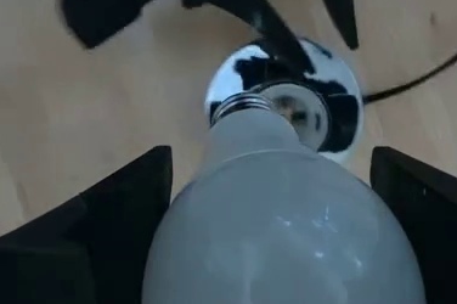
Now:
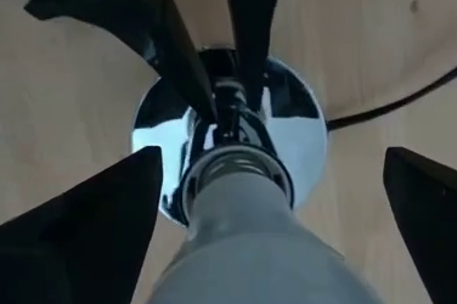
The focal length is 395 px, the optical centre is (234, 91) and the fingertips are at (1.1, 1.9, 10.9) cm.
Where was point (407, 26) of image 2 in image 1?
[429, 33]
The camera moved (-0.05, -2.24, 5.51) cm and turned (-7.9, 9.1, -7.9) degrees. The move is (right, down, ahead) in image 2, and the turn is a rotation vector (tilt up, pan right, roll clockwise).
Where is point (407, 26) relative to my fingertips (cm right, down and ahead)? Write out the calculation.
Same point in image 1: (429, 33)
Lens distortion: small
Corrected for the turn = (429, 33) rotated by (7.9, -9.1, 7.9) degrees = (369, 4)
Shift in x = 369 - 407 = -38 px
Pixels from centre = 369 - 234 = 135 px
Depth = (focal length × move right - pixels from centre × move ahead) / shift = (395 × (-0.05) - 135 × 5.51) / (-38) = (-19.75 - 743.85) / (-38) = -763.6 / (-38) = 20.1 cm
Right of the camera = (x - centre x) × depth / focal length = (407 - 234) × 20.1 / 395 = 8.8 cm
Down from the camera = (y - centre y) × depth / focal length = (26 - 91) × 20.1 / 395 = -3.3 cm
From the fingertips = (right, down, depth) - fingertips = (8.8, -3.3, 20.1) - (1.1, 1.9, 10.9) = (7.7, -5.2, 9.2) cm
Between the fingers? no
